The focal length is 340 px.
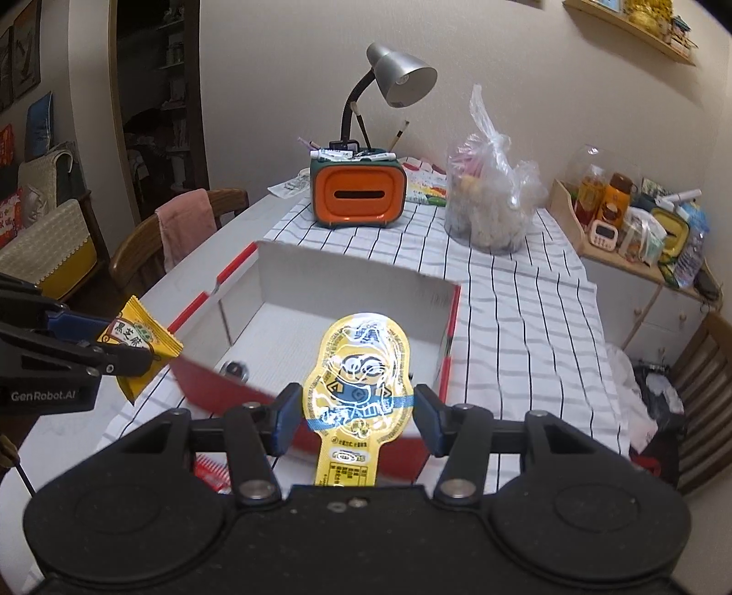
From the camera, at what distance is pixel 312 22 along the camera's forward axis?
0.749 m

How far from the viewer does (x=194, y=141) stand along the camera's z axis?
2.389 metres

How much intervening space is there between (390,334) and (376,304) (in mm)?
294

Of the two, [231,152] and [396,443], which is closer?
[396,443]

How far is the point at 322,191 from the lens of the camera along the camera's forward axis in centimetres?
62.7

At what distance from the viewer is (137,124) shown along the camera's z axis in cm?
258.1

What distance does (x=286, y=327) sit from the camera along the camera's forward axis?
0.467 m

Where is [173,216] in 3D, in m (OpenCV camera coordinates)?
(-0.440, -0.223, 0.696)

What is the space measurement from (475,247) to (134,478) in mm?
698

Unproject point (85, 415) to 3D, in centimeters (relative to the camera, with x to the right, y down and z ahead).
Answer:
(-35.4, 13.5, 31.9)

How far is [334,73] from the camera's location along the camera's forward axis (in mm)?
849

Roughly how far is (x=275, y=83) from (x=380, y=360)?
3.641ft

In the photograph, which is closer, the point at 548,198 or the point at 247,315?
the point at 247,315

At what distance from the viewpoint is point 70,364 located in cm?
10.1

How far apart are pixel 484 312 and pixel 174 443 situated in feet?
1.662

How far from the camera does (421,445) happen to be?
24.7 centimetres

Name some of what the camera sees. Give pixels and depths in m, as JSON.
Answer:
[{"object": "cluttered side cabinet", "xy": [641, 238], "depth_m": 0.617}, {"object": "red wrapper", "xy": [211, 471], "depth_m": 0.290}]
